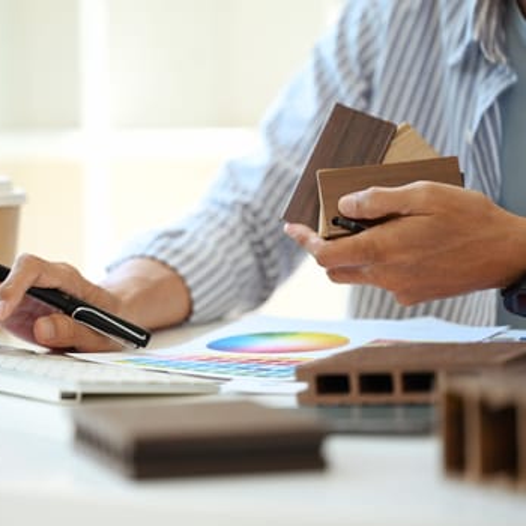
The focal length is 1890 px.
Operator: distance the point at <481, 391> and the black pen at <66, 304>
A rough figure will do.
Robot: approx. 50cm
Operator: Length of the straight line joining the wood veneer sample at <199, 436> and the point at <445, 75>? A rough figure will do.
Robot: approx. 88cm
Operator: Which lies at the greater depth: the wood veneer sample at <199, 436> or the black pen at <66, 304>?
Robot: the black pen
